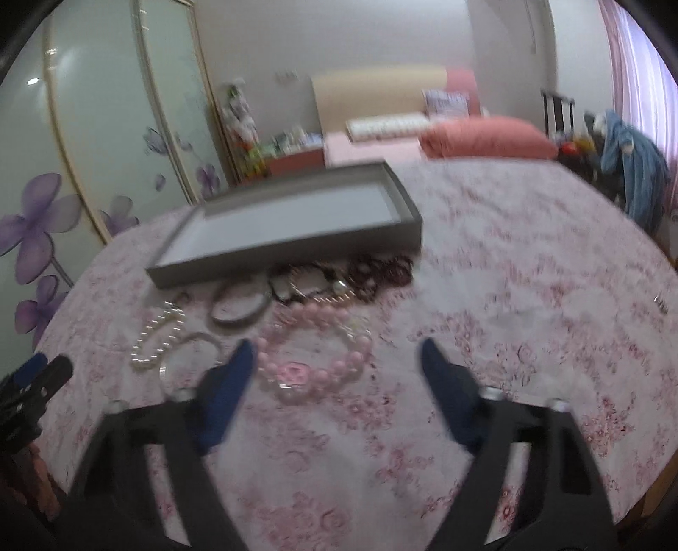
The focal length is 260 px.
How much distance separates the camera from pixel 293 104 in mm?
1884

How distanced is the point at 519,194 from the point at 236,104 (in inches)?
85.17

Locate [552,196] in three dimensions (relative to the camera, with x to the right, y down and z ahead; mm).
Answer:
(356, -133, 306)

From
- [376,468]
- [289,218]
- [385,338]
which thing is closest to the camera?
[376,468]

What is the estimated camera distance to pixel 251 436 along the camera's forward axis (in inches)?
5.56

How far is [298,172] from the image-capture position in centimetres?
40.4

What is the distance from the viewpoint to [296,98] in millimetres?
1854

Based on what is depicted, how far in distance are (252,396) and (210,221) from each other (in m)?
0.337

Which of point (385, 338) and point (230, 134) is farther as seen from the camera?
point (230, 134)

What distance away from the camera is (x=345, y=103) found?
72.74 inches

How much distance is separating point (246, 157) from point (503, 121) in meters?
1.965

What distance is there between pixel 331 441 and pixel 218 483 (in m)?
0.083

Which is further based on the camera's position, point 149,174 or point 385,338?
point 149,174

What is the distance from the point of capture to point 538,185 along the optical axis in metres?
0.336

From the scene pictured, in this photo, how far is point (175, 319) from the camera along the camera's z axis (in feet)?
0.778

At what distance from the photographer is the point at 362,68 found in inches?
66.49

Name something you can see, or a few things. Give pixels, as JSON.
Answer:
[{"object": "pink bead bracelet", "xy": [314, 356]}]

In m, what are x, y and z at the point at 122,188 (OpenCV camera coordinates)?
(-1.045, -0.428, 0.887)
